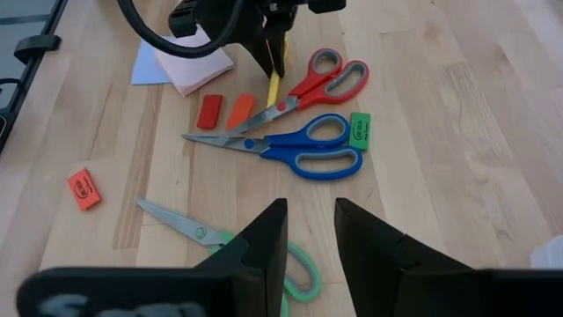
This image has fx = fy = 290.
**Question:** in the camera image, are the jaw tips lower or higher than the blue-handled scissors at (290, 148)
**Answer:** Lower.

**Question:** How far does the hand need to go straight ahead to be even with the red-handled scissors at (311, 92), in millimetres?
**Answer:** Approximately 237 mm.

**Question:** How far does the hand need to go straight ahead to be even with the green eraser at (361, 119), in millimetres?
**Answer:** Approximately 208 mm.

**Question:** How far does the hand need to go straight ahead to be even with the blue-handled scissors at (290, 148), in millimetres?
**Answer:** Approximately 188 mm.

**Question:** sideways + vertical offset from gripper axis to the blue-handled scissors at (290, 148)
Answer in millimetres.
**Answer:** 3 mm to the left, 38 mm down.

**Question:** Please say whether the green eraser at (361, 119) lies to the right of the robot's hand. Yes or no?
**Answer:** Yes.

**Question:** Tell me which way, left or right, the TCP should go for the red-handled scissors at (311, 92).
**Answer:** Right.

